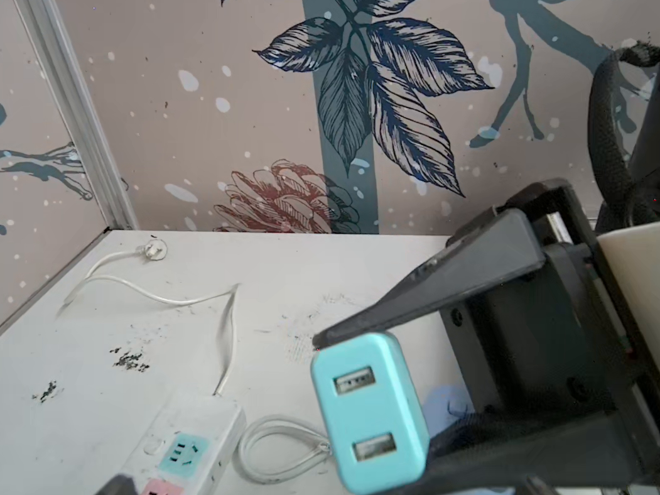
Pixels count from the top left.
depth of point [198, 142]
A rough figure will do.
72 centimeters
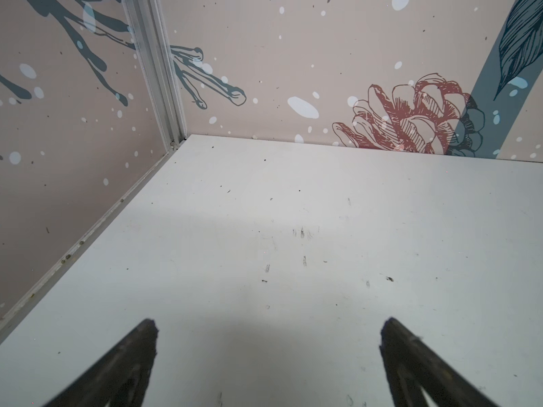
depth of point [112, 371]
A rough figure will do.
7 centimeters
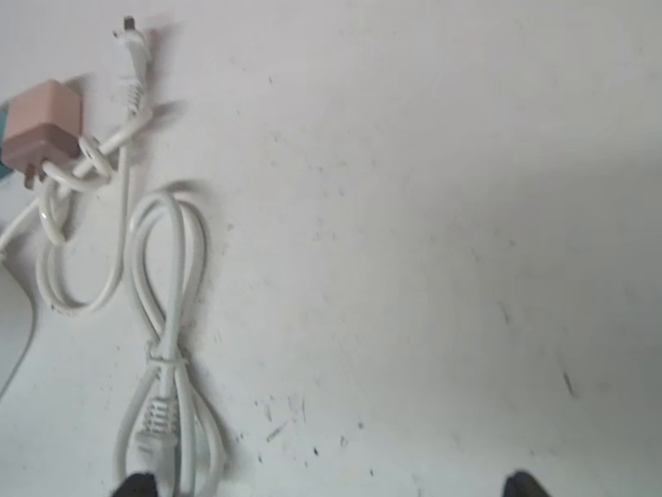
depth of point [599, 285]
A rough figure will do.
21 centimeters
